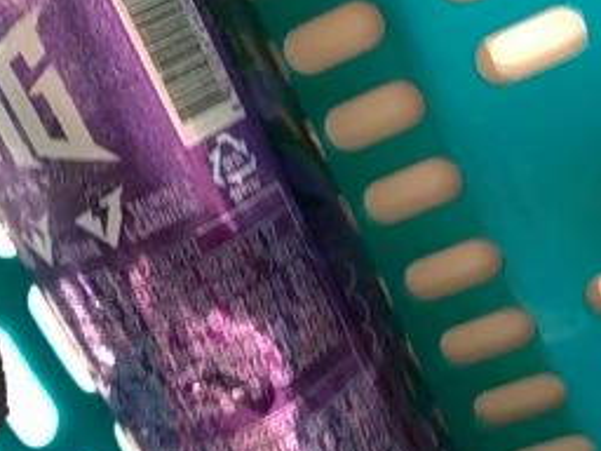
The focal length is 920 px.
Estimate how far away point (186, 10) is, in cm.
14.1
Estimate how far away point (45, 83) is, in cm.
13.6
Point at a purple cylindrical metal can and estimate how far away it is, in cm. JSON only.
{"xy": [198, 283], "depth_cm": 14.7}
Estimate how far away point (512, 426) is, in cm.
21.2
